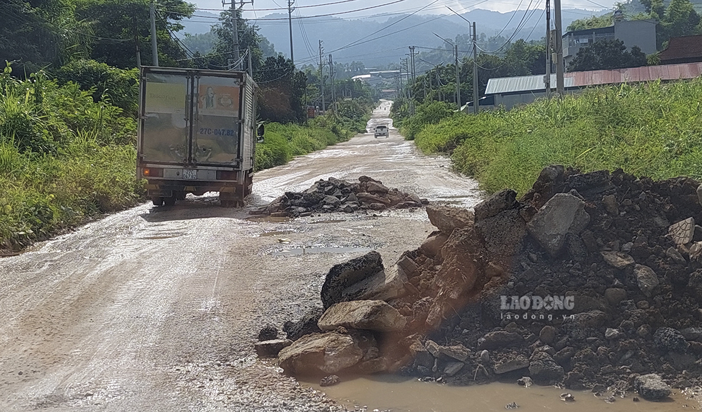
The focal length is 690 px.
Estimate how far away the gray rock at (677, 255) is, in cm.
533.2
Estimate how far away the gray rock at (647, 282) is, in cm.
515.2
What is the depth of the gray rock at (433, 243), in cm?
668.0
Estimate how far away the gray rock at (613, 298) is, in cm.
518.4
